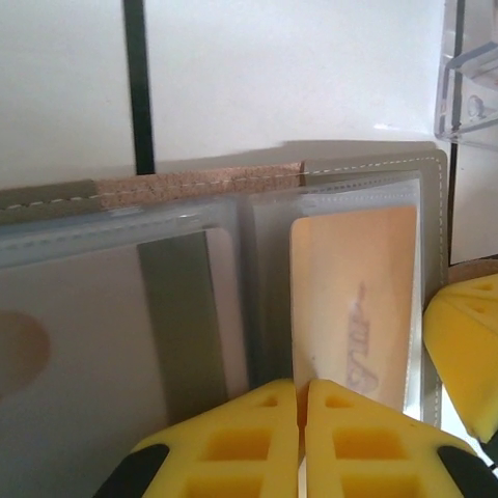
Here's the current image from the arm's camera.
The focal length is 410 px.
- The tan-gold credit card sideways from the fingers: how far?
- My estimate is 12 mm to the right.
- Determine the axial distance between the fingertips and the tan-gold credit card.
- 20 mm more.
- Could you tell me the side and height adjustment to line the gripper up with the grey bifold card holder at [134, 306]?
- Shift 30 mm to the left and 32 mm up.
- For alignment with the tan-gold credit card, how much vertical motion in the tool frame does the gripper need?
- Jog 26 mm up.
